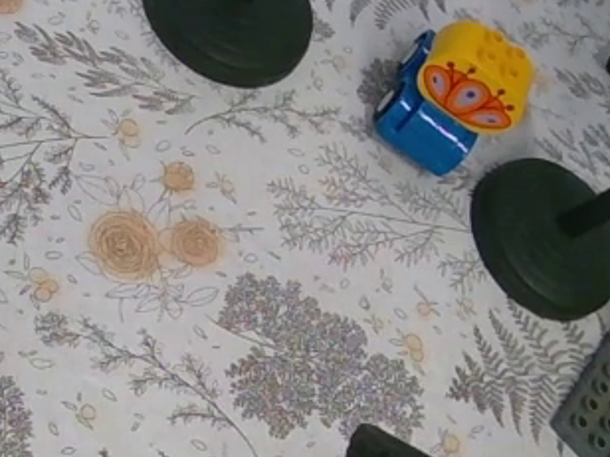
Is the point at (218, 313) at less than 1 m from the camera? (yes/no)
yes
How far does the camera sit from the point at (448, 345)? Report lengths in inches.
I'd estimate 20.6 in.
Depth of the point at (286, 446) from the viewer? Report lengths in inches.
I'd say 17.2 in.
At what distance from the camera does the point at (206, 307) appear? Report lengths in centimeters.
About 44.7 cm from the camera.
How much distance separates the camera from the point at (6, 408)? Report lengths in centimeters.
36.7 cm from the camera.
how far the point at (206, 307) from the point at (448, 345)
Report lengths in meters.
Close to 0.155 m.
